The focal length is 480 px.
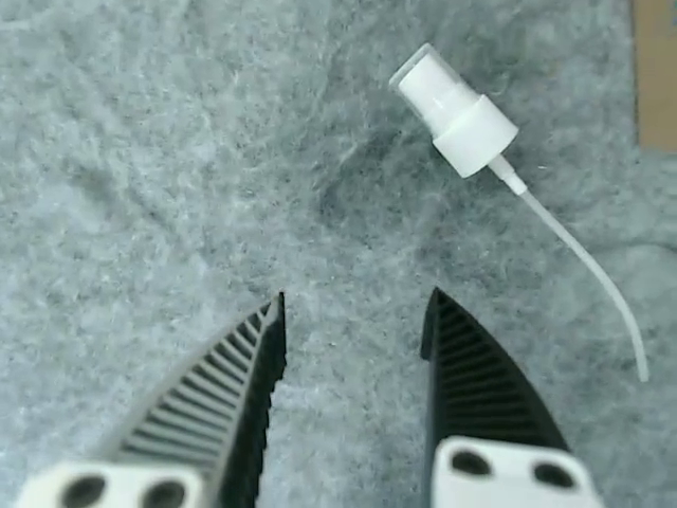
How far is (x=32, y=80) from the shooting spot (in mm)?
162

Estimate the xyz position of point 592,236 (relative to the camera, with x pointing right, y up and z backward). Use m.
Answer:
(0.086, 0.007, -0.162)

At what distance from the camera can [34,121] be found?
0.164m

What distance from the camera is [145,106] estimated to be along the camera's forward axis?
0.529 feet

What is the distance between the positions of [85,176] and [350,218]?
93 millimetres

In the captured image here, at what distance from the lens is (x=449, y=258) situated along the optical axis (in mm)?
165

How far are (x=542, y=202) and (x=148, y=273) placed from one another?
13.8cm

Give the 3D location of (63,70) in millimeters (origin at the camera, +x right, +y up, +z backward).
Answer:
(-92, 63, -161)

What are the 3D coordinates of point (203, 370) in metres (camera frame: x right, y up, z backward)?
(-0.028, -0.024, -0.101)

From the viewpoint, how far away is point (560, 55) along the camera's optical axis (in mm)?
154

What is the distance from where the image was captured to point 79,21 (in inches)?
6.24

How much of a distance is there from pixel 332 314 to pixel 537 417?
91 mm

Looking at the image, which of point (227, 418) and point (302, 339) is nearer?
point (227, 418)

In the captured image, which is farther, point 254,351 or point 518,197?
point 518,197

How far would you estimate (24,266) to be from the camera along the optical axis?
0.172 m

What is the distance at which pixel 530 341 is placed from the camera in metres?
0.168

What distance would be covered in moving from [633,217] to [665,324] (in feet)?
0.131

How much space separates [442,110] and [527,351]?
0.291ft

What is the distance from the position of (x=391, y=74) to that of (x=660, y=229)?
0.104 metres

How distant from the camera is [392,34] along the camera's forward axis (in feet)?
0.509

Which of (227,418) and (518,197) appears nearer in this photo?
(227,418)
